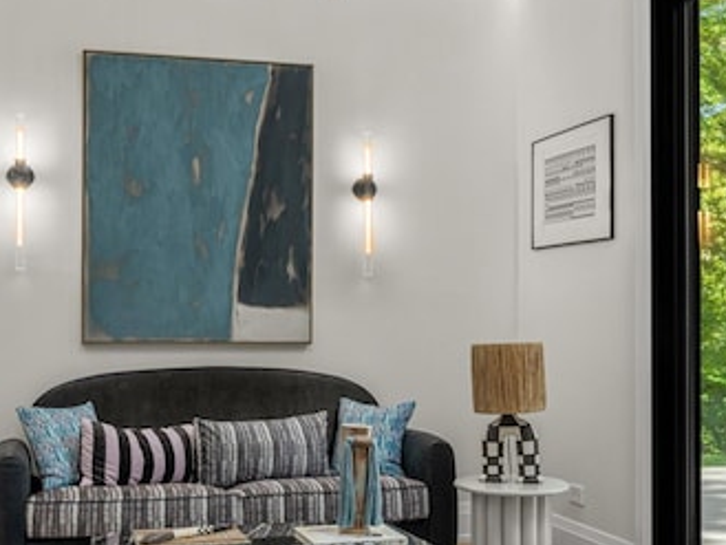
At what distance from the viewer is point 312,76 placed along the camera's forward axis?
5.06 meters

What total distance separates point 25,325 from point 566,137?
266 cm

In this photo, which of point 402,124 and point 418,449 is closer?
point 418,449

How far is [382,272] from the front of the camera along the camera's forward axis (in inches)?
202

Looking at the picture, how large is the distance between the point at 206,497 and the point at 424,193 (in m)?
2.01

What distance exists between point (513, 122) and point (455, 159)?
0.38m

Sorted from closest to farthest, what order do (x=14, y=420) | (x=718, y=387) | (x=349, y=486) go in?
(x=349, y=486)
(x=718, y=387)
(x=14, y=420)

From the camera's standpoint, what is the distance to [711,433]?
3.88 metres

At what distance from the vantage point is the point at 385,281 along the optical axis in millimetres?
5133

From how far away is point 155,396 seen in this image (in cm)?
461

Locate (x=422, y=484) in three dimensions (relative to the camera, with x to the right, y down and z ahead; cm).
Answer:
(25, 90, 425)

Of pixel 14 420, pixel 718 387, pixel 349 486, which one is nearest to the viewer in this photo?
pixel 349 486

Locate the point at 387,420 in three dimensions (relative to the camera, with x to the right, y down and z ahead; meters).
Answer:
(0.11, 0.66, 4.52)

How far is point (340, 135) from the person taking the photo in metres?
5.11

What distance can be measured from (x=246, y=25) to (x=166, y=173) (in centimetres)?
84

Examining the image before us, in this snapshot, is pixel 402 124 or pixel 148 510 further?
pixel 402 124

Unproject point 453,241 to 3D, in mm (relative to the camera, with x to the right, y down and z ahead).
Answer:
(466, -157, 5240)

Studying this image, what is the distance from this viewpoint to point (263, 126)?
4.96 meters

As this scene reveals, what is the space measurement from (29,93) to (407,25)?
1.90 metres

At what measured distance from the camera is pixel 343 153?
5.11m

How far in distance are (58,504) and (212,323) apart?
4.14 ft

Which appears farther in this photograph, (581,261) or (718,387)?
(581,261)

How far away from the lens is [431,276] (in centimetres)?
520
